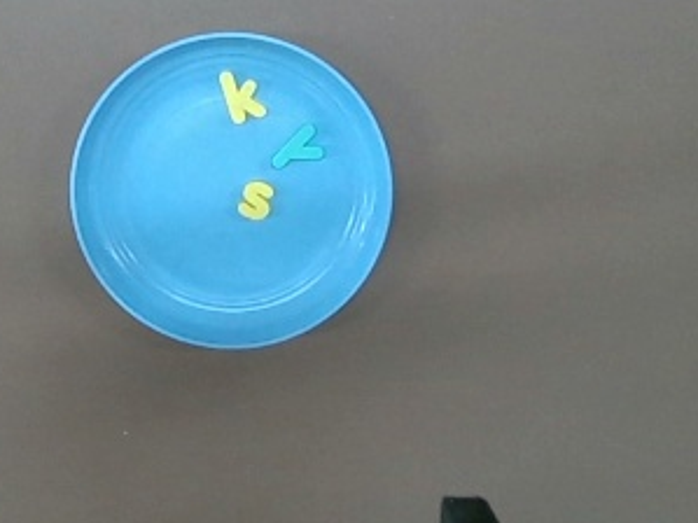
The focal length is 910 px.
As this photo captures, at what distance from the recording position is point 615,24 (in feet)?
1.888

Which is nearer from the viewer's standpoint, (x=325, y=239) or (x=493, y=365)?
(x=325, y=239)

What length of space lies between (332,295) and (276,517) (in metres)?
0.169

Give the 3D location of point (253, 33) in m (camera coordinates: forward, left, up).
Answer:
(0.549, 0.059, 0.141)

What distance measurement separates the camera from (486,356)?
62.1 centimetres

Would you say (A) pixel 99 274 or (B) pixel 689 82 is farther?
(B) pixel 689 82

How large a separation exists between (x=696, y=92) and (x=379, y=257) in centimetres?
22.5

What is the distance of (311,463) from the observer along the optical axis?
626 millimetres

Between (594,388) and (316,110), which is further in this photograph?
(594,388)

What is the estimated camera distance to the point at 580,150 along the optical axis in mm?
593

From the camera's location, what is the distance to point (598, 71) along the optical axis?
58.2 centimetres

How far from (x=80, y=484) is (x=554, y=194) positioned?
368mm

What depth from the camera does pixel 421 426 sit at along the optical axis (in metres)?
0.629

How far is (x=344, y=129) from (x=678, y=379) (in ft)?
0.928

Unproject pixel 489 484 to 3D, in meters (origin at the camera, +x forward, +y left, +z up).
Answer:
(0.645, -0.092, -0.149)

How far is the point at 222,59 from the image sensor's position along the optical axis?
53.9 centimetres

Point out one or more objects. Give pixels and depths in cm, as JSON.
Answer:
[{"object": "blue plate", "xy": [157, 218], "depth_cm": 56.3}]

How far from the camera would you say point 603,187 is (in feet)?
1.974
